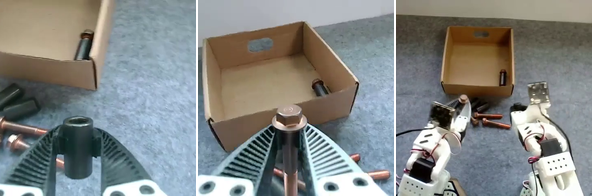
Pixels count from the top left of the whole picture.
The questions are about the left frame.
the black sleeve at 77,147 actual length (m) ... 0.040
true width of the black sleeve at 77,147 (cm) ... 2.1
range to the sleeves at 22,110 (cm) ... 20.6
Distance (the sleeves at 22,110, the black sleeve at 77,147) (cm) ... 12.0
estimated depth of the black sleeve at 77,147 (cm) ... 11.2
